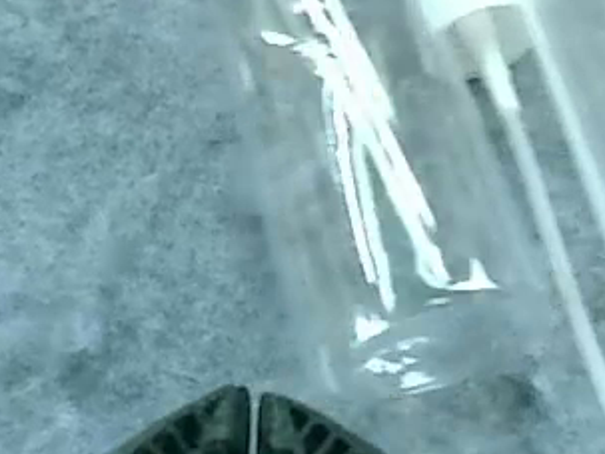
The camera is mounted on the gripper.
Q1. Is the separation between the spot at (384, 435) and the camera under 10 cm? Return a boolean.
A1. False

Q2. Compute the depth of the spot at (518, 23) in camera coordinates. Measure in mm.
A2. 176 mm

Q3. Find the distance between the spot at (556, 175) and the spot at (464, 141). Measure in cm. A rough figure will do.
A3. 2 cm

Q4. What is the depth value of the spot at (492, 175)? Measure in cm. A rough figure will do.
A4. 18 cm

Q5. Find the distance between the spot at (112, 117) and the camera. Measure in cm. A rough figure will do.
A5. 19 cm

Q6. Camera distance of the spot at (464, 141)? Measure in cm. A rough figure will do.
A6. 18 cm

